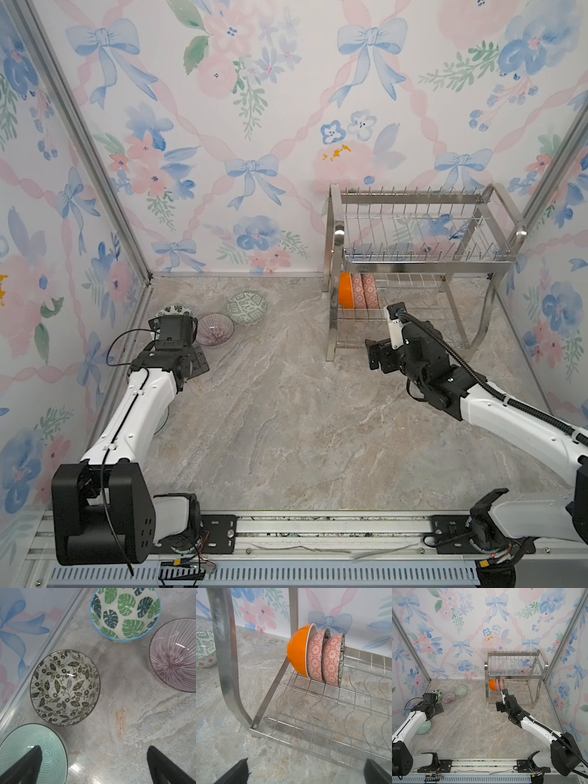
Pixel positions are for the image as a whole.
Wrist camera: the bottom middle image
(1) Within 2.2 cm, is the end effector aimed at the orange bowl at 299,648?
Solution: no
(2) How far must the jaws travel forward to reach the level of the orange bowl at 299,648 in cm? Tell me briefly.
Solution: Roughly 20.9 cm.
